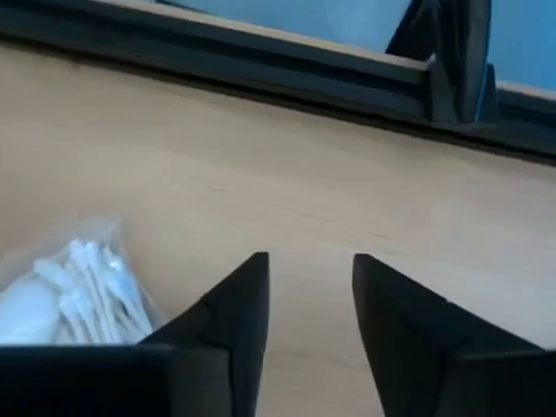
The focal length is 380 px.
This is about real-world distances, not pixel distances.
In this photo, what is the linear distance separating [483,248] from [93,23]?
0.617ft

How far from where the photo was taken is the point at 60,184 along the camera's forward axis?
0.512 feet

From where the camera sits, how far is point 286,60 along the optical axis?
0.153 m

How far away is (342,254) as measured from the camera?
155 millimetres

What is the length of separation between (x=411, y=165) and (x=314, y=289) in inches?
2.67

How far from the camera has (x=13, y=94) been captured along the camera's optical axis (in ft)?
0.531

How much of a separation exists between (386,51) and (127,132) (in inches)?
4.70

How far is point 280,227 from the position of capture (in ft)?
0.512

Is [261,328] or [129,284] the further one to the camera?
[129,284]

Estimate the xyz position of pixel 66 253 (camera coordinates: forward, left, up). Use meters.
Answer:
(0.139, 0.078, -0.017)

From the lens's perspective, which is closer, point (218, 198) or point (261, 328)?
point (261, 328)

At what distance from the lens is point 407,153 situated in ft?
0.535

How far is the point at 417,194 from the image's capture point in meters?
0.160

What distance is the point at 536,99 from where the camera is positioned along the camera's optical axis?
14.8 centimetres

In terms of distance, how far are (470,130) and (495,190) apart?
0.030 m

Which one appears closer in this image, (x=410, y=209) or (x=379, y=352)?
(x=379, y=352)

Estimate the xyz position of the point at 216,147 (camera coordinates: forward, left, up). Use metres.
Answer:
(0.161, 0.026, 0.026)
